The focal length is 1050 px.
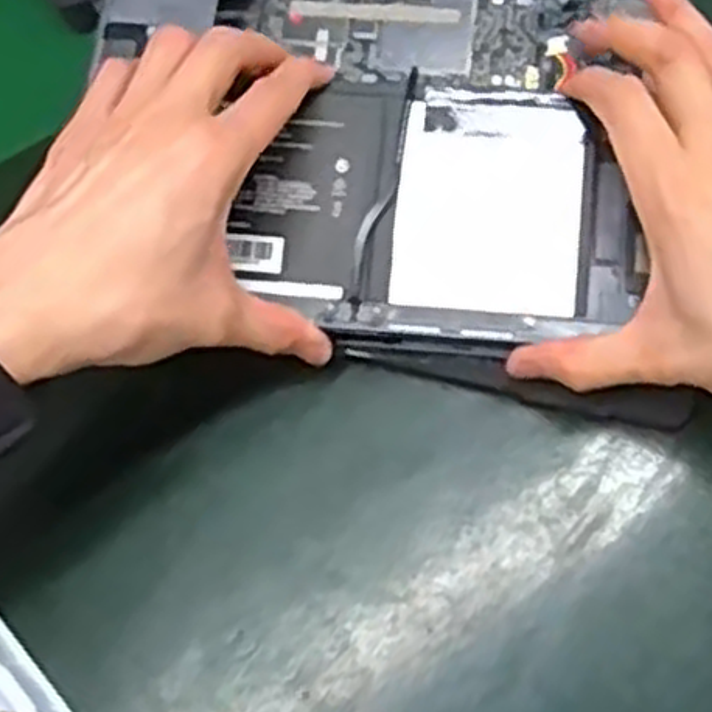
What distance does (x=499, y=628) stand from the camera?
1.400 ft

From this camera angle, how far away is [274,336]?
398 mm

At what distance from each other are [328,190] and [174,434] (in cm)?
12.0

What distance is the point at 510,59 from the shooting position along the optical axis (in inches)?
17.17

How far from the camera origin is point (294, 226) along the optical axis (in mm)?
427

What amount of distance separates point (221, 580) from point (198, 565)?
0.037 ft

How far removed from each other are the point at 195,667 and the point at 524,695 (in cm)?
12.7

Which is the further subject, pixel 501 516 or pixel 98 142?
pixel 501 516

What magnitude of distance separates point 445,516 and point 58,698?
161mm

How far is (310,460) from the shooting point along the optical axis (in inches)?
17.59

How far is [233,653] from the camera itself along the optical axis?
0.433m

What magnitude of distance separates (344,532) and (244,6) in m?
0.231

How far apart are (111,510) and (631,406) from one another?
0.702ft

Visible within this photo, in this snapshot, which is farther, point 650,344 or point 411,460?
point 411,460

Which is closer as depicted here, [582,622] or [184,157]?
[184,157]

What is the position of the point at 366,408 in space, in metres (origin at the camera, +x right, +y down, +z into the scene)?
(0.005, 0.020, 0.448)

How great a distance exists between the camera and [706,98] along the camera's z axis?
36.7cm

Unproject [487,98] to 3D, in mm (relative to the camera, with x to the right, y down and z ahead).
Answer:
(55, -109, 429)

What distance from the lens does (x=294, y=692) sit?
0.429 meters

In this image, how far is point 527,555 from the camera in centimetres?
43.0

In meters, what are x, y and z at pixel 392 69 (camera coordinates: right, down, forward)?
(0.016, -0.124, 0.440)
